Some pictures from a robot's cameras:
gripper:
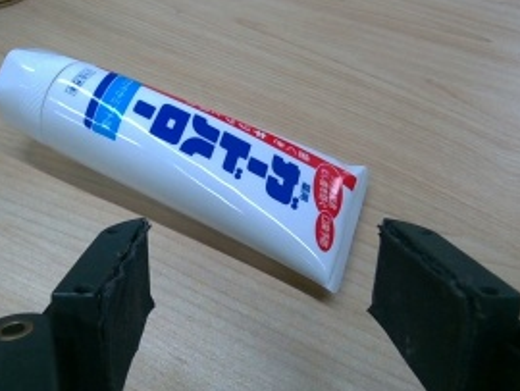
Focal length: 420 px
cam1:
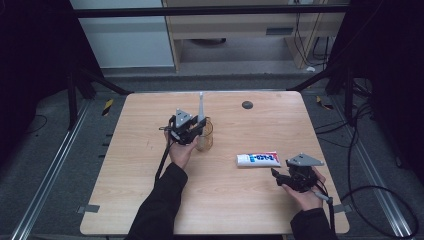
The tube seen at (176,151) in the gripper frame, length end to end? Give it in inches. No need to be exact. approximately 6 inches
